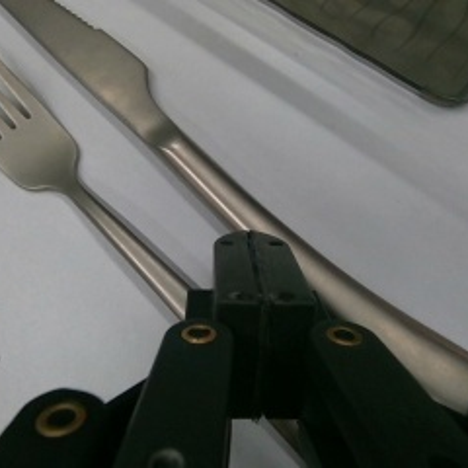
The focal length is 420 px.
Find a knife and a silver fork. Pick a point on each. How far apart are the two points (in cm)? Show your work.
Knife: pixel (108, 71), depth ≈ 14.2 cm
Silver fork: pixel (24, 141), depth ≈ 13.4 cm
Difference across the image ≈ 3.5 cm
Depth difference = 14.2 - 13.4 = 0.8 cm
Straight-line distance = √(difference across the image² + depth difference²) = √(3.5² + 0.8²) = 3.6 cm
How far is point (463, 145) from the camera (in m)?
0.12
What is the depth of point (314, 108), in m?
0.13
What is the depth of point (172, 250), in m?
0.12
